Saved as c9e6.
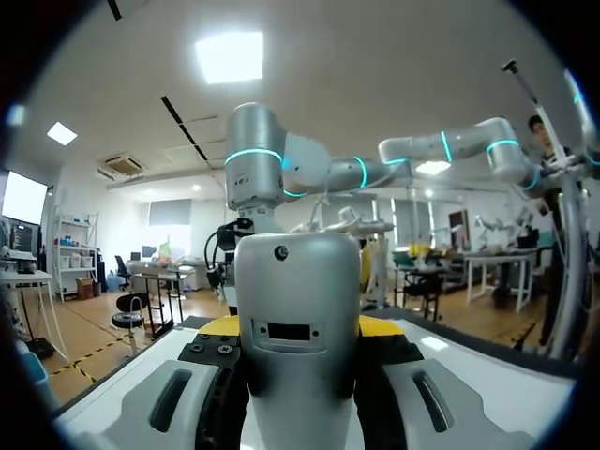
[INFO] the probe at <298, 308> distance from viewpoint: 7 cm
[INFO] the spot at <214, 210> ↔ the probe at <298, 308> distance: 490 cm
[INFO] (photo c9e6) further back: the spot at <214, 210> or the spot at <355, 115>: The spot at <214, 210>
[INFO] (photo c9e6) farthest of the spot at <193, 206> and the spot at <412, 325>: The spot at <193, 206>
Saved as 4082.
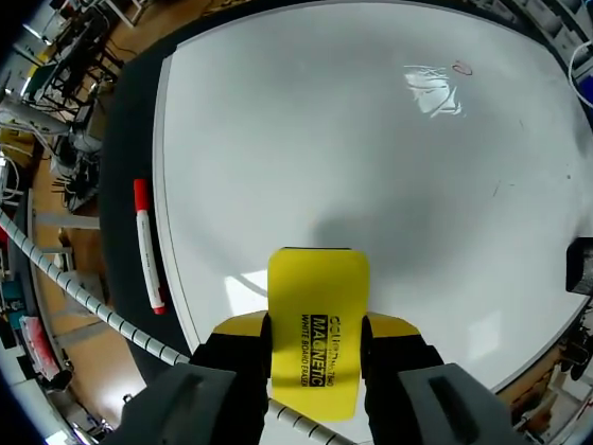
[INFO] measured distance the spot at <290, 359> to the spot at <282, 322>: 2 cm
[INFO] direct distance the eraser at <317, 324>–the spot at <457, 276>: 15 cm
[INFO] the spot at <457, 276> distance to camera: 16 cm
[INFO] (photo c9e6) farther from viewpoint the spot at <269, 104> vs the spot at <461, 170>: The spot at <461, 170>
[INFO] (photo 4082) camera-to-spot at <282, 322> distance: 9 cm
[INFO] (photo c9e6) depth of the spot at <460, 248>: 378 cm
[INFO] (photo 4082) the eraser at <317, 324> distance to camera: 9 cm
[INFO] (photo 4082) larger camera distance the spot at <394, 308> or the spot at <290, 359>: The spot at <394, 308>
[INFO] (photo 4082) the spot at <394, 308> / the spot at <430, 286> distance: 4 cm
